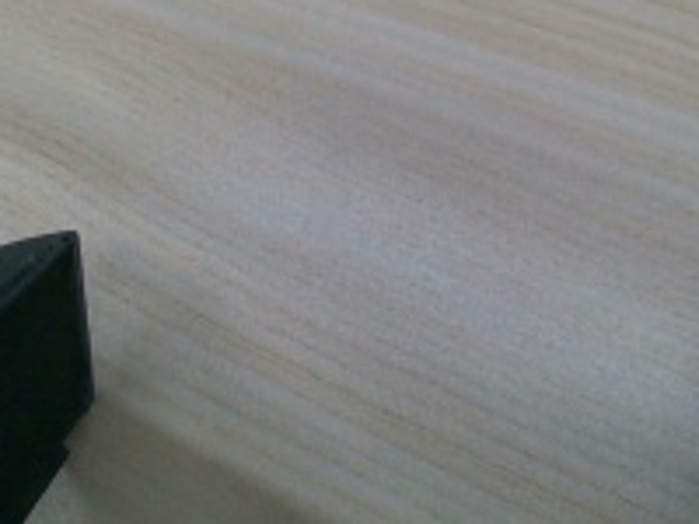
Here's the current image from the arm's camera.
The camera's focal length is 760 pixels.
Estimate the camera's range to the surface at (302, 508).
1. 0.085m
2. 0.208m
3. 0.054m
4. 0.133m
4
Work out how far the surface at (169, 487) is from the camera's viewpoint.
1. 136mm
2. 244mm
1
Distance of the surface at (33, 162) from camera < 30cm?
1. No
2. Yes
2
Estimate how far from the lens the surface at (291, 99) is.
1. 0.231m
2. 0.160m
2
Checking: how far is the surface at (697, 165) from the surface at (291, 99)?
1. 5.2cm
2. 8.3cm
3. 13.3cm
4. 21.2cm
2
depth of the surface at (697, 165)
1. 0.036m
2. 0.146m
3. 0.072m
2
